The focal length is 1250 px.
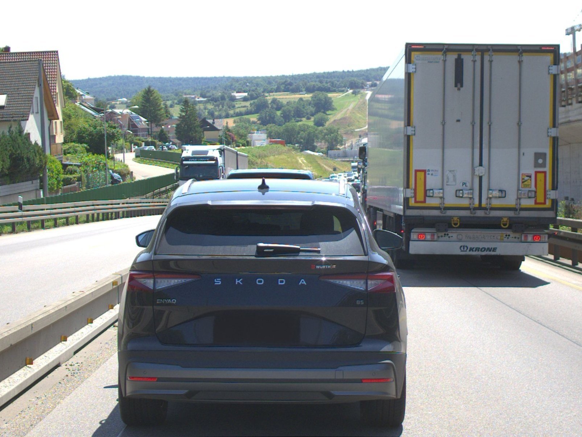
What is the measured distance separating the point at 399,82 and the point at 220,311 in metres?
19.2

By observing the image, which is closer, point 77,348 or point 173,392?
point 173,392

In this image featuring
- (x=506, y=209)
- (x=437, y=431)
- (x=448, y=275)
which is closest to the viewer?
(x=437, y=431)

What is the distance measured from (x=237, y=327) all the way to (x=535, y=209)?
46.4 ft

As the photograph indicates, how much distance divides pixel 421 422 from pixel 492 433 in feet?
1.52

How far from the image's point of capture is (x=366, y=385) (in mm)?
7005

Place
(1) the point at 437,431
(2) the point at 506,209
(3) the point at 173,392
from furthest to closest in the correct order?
(2) the point at 506,209, (1) the point at 437,431, (3) the point at 173,392

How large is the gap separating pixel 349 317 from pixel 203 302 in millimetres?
829

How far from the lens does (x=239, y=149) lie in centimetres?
7443

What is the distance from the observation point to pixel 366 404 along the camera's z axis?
6.98 meters

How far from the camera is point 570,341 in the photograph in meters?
12.9

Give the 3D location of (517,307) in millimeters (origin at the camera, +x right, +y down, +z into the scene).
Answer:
(2993, 1173, 16467)

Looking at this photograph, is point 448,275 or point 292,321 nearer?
point 292,321

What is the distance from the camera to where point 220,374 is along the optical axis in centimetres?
702

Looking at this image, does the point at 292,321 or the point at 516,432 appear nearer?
the point at 292,321

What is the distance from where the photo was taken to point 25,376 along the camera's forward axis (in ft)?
31.2

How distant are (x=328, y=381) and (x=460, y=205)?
14045 mm

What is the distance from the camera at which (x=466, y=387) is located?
32.5 feet

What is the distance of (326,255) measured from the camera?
7.12 m

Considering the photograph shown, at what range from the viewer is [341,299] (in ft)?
23.2

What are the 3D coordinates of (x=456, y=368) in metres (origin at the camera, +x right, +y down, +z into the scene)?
(1.46, 1.31, 10.98)

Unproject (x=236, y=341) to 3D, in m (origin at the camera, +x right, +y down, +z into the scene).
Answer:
(-0.30, 0.69, 6.99)

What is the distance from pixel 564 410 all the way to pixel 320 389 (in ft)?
9.10
